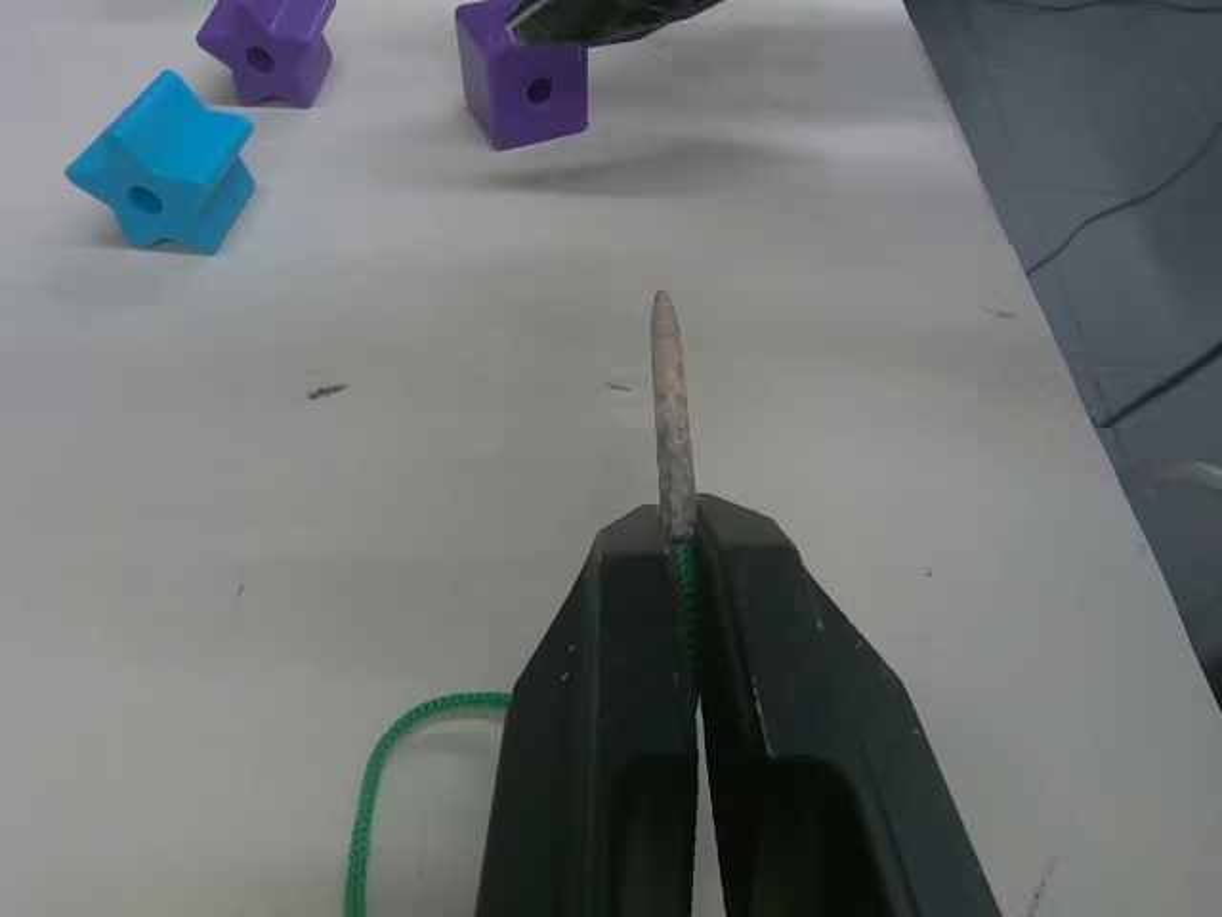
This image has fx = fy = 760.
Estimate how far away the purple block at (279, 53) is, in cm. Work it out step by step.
Actual size ≈ 3.6 cm
Edges: (212, 53), (331, 53)
Size in the image = 331 - 212 = 119 px
Depth = focal length · actual size / size in the image = 760 · 3.6 / 119 = 23.0 cm
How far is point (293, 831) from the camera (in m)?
0.113
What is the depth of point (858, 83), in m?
0.249
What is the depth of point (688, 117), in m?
0.234
